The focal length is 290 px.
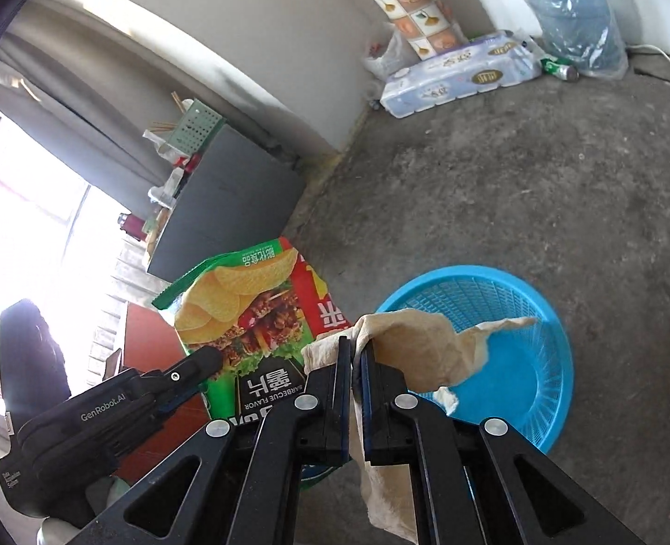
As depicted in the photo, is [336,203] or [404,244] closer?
[404,244]

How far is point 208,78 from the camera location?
0.793m

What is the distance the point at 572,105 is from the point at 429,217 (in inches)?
19.19

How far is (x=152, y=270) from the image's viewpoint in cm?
79.2

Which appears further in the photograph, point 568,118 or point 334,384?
point 568,118

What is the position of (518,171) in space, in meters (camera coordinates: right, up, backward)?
(0.382, 0.218, -0.486)

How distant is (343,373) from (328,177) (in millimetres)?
959

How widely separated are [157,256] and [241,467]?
0.917 meters

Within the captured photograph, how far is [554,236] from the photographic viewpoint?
39.3 centimetres

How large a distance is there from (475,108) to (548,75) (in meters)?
0.266

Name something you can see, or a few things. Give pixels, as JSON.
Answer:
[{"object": "tan crumpled paper towel", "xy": [418, 347]}]

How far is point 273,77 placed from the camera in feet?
2.486

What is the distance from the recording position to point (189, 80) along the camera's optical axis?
81.0 cm

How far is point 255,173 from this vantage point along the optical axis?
91.5 centimetres

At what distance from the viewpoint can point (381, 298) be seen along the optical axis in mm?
618

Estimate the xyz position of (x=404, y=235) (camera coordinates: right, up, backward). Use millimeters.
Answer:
(159, 85, -641)

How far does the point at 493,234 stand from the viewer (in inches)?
19.15

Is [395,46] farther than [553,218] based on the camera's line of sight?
Yes
